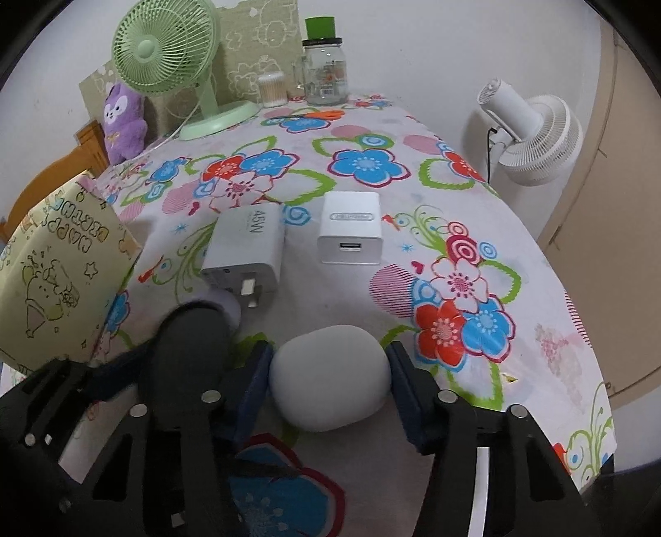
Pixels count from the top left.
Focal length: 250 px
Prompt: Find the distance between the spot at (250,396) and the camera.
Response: 0.081m

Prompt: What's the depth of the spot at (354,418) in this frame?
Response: 0.094m

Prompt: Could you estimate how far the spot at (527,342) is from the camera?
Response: 0.116m

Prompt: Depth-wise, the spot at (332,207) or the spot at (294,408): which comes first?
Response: the spot at (294,408)

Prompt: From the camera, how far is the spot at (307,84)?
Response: 0.362m

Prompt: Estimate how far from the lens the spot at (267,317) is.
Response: 0.141m

